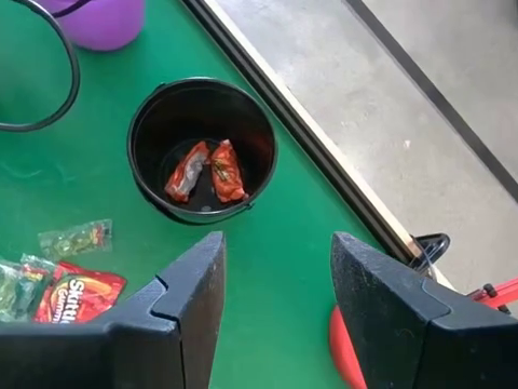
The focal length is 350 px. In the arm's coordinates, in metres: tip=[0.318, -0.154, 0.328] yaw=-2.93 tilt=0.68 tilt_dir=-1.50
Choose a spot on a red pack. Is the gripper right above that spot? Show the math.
Red pack: pixel (81, 295)
Where the gripper would land: (233, 290)
Gap right in the picture ≈ -0.168 m
Gap up in the picture ≈ -0.008 m
Picture right, in the arm's axes = (cos(yaw), sin(yaw)) = (cos(-2.93), sin(-2.93)) = (-0.978, -0.210)
Picture up, in the arm's axes = (-sin(yaw), cos(yaw)) = (0.210, -0.978)
Move = gap right × picture right + gap up × picture up = -0.168 × (-0.978, -0.210) + (-0.008) × (0.210, -0.978) = (0.163, 0.043) m
Target = tip + move = (0.318, -0.154) + (0.163, 0.043) = (0.481, -0.111) m
Length of the move = √(0.163² + 0.043²) = 0.169 m
Lined up (within 0.02 m)? 0.169 ≥ 0.02, so no
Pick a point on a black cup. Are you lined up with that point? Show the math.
Black cup: pixel (196, 109)
Where the gripper would land: (233, 290)
Gap right in the picture ≈ -0.051 m
Gap up in the picture ≈ 0.198 m
Picture right, in the arm's axes = (cos(yaw), sin(yaw)) = (cos(-2.93), sin(-2.93)) = (-0.978, -0.210)
Picture up, in the arm's axes = (-sin(yaw), cos(yaw)) = (0.210, -0.978)
Move = gap right × picture right + gap up × picture up = -0.051 × (-0.978, -0.210) + 0.198 × (0.210, -0.978) = (0.091, -0.183) m
Target = tip + move = (0.318, -0.154) + (0.091, -0.183) = (0.409, -0.337) m
Length of the move = √(0.091² + (-0.183)²) = 0.204 m
Lined up (within 0.02 m)? 0.204 ≥ 0.02, so no
